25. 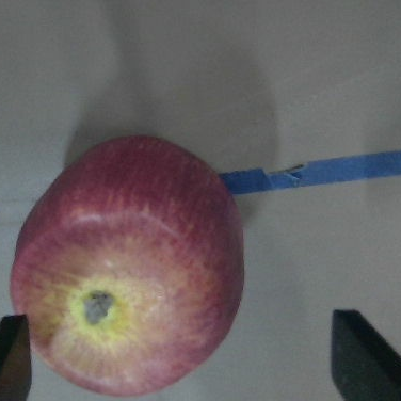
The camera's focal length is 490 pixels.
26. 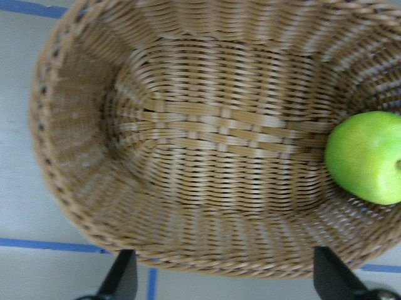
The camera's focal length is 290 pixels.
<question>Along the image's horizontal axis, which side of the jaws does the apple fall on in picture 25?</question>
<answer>Left</answer>
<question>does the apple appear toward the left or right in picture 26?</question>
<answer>Right</answer>
